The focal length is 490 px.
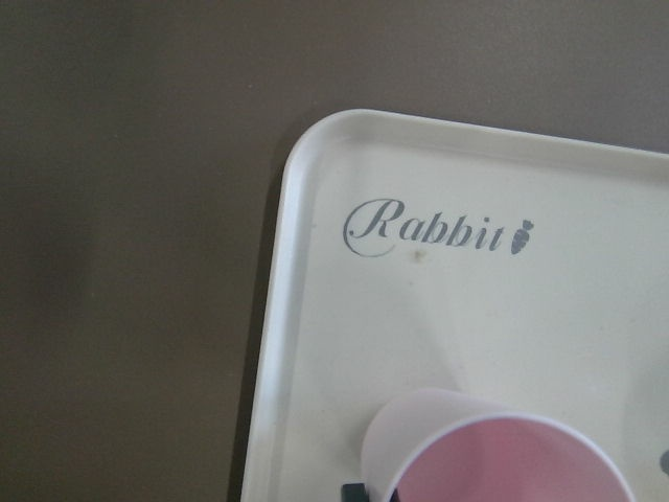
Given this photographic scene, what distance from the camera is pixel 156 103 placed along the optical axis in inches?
8.51

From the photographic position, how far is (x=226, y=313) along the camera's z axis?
214 mm

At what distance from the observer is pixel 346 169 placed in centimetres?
22.1

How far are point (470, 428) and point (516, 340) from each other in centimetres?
4.5

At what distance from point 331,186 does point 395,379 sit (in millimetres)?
91

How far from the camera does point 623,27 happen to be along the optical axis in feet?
0.781

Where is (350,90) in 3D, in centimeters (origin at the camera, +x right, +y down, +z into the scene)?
(0.7, -7.5, 22.4)

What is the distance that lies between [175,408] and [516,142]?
0.632 ft

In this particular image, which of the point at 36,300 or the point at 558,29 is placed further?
the point at 558,29

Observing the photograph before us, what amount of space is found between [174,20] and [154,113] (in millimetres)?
44

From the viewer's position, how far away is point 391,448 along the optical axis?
180 millimetres

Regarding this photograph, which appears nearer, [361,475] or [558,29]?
[361,475]

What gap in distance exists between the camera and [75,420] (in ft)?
0.674

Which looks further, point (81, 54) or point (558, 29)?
point (558, 29)

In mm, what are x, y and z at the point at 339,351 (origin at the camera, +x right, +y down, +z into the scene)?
(2, 44, 216)

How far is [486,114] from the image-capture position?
22.9 cm

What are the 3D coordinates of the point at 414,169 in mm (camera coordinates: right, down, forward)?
(36, -39, 224)

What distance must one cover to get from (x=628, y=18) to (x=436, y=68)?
0.102 m

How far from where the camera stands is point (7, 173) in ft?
0.685

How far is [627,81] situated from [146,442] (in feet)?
0.917

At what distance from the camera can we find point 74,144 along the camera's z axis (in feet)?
0.696
